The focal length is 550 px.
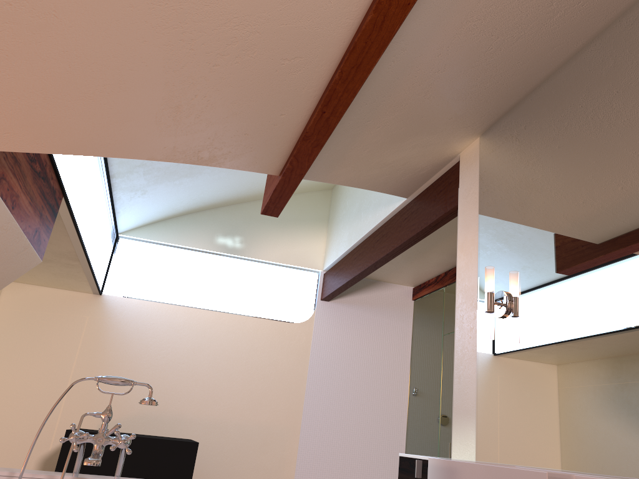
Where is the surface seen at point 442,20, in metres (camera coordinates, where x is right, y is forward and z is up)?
(0.41, 1.84, 0.80)

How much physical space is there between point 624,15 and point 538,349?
4.36 ft

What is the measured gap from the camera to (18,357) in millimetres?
4697

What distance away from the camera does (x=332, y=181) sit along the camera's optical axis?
3.08m

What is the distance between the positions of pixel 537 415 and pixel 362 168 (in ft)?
5.08

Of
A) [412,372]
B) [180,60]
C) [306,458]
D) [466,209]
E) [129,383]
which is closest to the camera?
[180,60]

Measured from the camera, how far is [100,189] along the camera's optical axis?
4.08m

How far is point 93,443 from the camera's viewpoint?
6.42 ft

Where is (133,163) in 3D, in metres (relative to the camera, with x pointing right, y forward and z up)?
(-1.34, 4.01, 0.71)

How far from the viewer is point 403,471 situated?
2.26 metres

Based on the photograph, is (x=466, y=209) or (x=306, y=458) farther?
(x=306, y=458)

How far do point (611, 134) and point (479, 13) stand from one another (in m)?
0.67

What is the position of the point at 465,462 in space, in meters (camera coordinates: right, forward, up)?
(0.45, 1.70, -0.62)

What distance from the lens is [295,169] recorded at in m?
2.58

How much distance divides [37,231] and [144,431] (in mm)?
2846

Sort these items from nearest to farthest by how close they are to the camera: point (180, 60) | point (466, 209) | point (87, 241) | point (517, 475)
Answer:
1. point (517, 475)
2. point (180, 60)
3. point (466, 209)
4. point (87, 241)

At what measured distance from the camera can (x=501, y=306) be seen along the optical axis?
243 centimetres

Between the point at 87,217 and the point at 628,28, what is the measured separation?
10.8 feet

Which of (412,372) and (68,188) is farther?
(412,372)

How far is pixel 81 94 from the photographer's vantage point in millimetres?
1561

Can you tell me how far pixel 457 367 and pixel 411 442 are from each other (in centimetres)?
287

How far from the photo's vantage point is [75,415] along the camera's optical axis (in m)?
4.70
